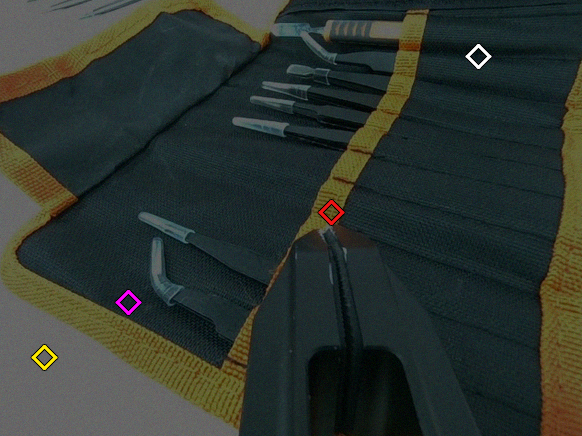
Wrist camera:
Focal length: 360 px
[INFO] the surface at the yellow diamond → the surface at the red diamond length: 8.9 cm.
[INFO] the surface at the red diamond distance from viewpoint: 11.6 cm.
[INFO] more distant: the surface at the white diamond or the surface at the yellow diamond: The surface at the white diamond.
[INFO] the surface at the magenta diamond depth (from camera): 10.6 cm.
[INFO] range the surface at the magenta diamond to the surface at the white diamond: 16.4 cm.
